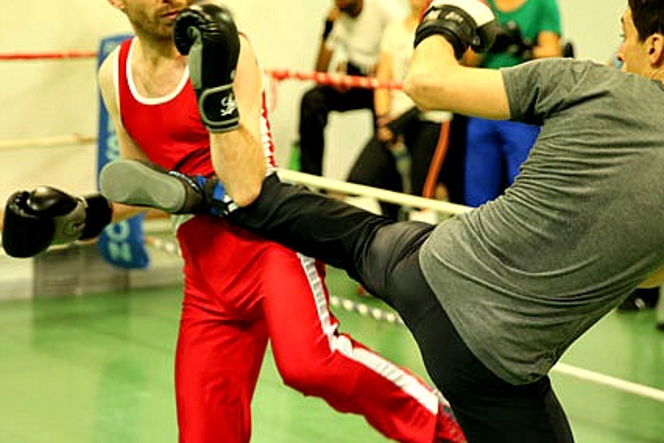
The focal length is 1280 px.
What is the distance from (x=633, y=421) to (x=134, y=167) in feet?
7.24

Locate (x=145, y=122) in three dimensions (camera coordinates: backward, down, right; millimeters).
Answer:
(-2558, -198, -373)

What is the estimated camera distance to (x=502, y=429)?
1.93 meters

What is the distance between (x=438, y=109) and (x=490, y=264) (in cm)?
25

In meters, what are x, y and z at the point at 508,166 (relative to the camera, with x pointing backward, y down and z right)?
(-5.19, -0.22, 0.72)

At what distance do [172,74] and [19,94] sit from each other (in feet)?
12.0

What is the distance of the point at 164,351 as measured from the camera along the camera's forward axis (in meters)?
4.77

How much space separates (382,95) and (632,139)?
4.17 metres

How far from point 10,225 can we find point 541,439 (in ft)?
3.97

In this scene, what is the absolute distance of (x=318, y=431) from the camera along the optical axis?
3.86 m

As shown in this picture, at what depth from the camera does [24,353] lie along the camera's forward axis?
4707 millimetres

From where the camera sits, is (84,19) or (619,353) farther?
(84,19)

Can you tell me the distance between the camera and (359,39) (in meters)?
6.44

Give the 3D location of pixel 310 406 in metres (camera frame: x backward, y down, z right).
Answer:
(-4.13, 0.60, -0.07)

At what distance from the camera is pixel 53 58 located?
18.9 feet

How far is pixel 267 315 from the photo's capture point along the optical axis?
2.41 m

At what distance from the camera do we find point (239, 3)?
6721mm

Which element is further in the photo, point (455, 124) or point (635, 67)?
point (455, 124)

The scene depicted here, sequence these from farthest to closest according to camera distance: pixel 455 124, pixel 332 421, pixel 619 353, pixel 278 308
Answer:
pixel 455 124
pixel 619 353
pixel 332 421
pixel 278 308

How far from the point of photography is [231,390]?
7.89 ft

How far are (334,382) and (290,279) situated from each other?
0.69 ft

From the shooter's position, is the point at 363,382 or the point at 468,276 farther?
the point at 363,382

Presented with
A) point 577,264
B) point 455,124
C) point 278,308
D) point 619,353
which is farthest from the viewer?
point 455,124
